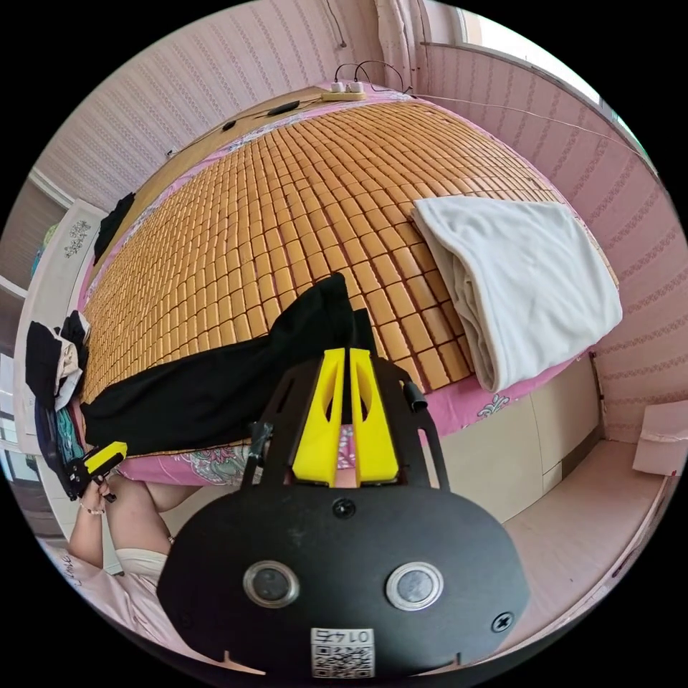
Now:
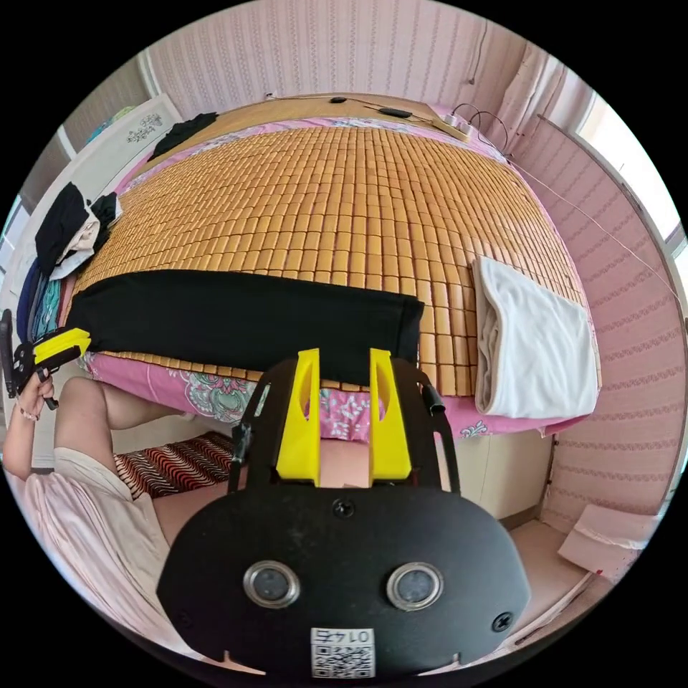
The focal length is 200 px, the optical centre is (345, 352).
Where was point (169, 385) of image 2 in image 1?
[179, 468]
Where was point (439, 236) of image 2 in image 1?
[362, 204]
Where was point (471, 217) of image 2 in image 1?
[393, 165]
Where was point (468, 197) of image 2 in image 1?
[382, 147]
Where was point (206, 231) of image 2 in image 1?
[152, 315]
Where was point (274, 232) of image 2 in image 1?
[202, 289]
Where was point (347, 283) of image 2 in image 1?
[280, 308]
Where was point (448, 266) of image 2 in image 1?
[384, 232]
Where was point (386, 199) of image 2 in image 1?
[293, 196]
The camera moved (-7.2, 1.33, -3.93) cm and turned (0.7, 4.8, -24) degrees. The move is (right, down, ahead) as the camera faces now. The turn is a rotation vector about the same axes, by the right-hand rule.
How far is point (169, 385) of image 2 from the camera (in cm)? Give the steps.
In image 1: (179, 468)
Lens distortion: too large to triangulate
Depth by eye ≈ 24.1 cm
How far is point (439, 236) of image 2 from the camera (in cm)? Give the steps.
In image 1: (362, 204)
Lens distortion: too large to triangulate
Depth by eye ≈ 28.1 cm
